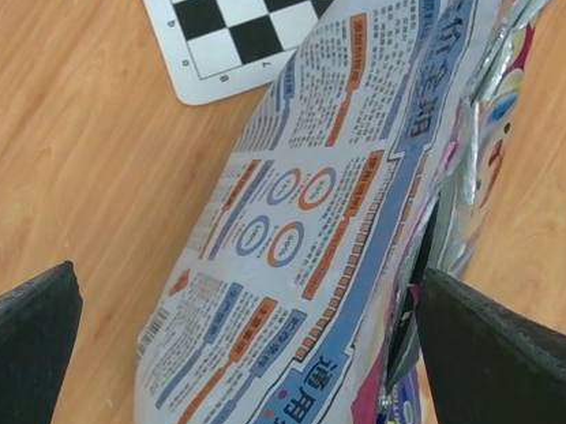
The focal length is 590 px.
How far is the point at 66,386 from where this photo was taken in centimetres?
43.4

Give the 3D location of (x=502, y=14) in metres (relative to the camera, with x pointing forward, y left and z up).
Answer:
(0.175, -0.064, 0.058)

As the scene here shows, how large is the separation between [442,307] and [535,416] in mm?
43

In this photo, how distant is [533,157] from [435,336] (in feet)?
1.281

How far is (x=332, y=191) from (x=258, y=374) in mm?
89

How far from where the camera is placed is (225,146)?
474 mm

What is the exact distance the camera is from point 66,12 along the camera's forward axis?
0.491 m

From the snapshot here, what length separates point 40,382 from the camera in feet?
0.389

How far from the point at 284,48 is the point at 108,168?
0.175m

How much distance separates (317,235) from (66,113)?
0.304m

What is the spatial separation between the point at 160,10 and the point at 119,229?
0.190m

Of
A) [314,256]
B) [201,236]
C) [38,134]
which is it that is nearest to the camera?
[314,256]

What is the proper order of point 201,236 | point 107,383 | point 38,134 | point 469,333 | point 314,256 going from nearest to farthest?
point 469,333 < point 314,256 < point 201,236 < point 107,383 < point 38,134

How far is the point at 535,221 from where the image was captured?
472 mm

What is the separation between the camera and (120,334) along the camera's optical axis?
17.43 inches

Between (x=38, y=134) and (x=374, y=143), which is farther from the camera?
(x=38, y=134)

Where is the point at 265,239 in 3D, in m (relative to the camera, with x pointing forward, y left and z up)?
(0.288, 0.009, -0.013)

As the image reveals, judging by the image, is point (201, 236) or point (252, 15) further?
point (252, 15)

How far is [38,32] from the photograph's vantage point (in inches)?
19.18

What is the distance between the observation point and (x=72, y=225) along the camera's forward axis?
0.457m

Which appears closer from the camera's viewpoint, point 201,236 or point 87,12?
point 201,236

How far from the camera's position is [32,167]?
46.5 centimetres

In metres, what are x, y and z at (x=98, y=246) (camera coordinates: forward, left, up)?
(0.455, 0.145, -0.027)
